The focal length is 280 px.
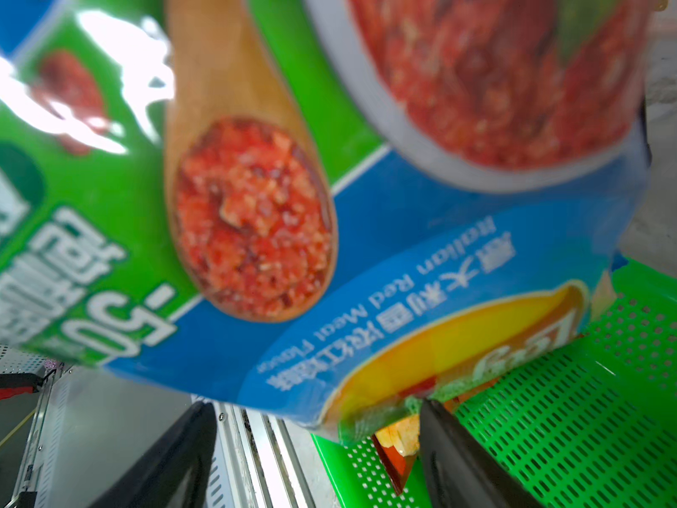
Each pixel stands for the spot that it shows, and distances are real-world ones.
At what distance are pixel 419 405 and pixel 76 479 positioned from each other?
68.6 centimetres

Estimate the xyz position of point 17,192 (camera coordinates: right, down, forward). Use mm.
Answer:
(-62, -11, 50)

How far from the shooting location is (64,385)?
65.4cm

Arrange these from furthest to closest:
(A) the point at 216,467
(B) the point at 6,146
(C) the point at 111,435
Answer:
(C) the point at 111,435 → (A) the point at 216,467 → (B) the point at 6,146

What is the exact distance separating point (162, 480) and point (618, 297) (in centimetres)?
29.9

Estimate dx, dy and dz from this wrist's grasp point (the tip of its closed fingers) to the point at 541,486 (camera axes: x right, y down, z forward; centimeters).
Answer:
(17.0, 12.5, 14.9)

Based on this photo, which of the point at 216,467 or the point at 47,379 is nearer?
the point at 216,467

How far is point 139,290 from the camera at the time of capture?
6.6 centimetres

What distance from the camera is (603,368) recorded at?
0.27 meters

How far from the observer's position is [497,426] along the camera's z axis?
27.3cm

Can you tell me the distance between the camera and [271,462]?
1.148ft

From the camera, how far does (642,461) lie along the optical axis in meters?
0.23

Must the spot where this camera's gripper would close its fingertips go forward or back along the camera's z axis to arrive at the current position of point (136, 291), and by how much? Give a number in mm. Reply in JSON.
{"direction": "back", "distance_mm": 30}

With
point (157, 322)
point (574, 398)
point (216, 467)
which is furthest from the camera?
point (216, 467)

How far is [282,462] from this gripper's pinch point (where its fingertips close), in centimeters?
31.9

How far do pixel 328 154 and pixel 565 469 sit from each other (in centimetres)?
31.5

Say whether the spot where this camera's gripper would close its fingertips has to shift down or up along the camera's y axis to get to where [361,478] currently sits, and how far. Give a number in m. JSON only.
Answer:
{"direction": "down", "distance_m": 0.115}

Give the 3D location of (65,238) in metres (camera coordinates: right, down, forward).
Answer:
(-0.058, -0.003, 0.055)

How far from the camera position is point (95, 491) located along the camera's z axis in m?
0.44

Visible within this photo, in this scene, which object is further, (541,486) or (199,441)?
(541,486)

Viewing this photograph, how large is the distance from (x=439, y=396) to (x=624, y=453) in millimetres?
218

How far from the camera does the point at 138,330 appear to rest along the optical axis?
0.07 metres

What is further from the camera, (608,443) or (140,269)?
(608,443)

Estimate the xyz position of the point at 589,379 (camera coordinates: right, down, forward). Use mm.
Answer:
(217, 101, 266)

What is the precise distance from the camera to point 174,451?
2.67 inches

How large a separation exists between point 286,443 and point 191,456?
326mm

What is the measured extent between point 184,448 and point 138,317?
1.34 inches
